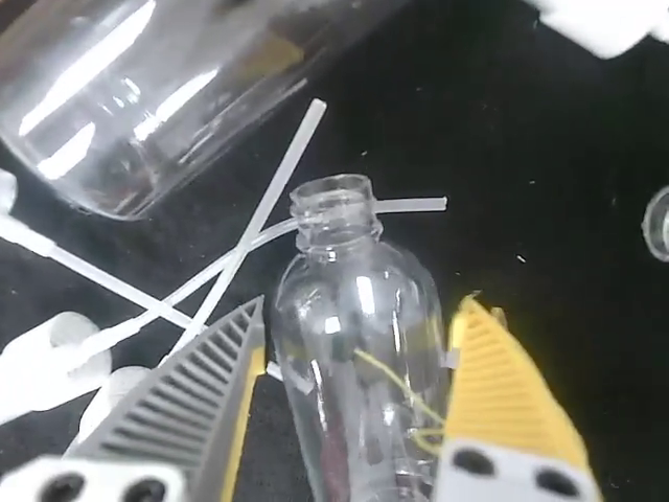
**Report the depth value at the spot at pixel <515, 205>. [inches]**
6.2 in.

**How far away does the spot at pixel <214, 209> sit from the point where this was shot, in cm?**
The camera is 16.5 cm from the spot at pixel <214, 209>.

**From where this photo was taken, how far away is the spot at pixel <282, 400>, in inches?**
Somewhere near 7.1 in.

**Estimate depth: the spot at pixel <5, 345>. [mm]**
Approximately 182 mm.

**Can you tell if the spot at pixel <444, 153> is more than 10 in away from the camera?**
no

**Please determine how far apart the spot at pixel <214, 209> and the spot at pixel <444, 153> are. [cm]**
roughly 8.1 cm

